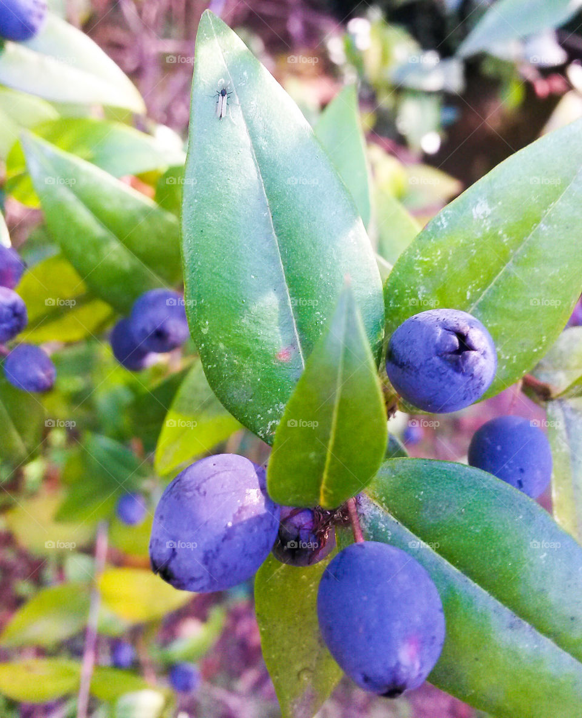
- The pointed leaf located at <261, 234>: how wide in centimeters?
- 1.5 centimeters.
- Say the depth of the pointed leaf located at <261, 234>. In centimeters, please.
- 6.7 centimeters.
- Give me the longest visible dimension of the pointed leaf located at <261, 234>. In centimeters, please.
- 3.5 centimeters.
